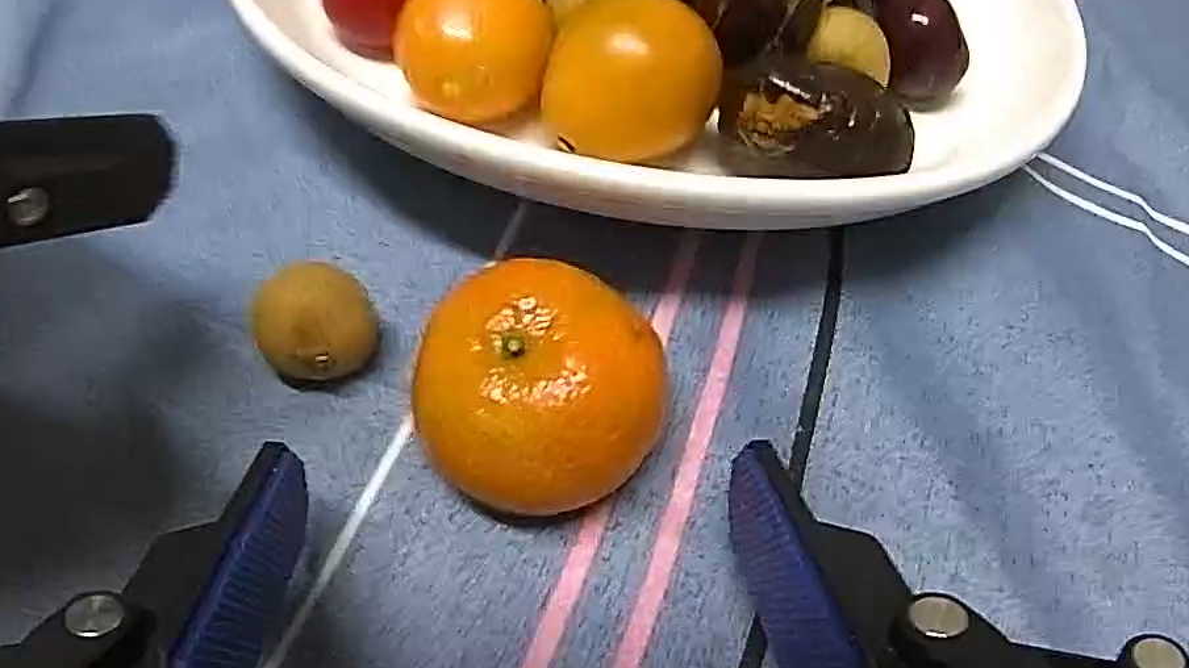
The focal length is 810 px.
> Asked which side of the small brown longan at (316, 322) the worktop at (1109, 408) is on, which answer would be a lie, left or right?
Left.
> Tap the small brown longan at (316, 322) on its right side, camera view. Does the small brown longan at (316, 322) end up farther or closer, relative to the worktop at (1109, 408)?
Farther.
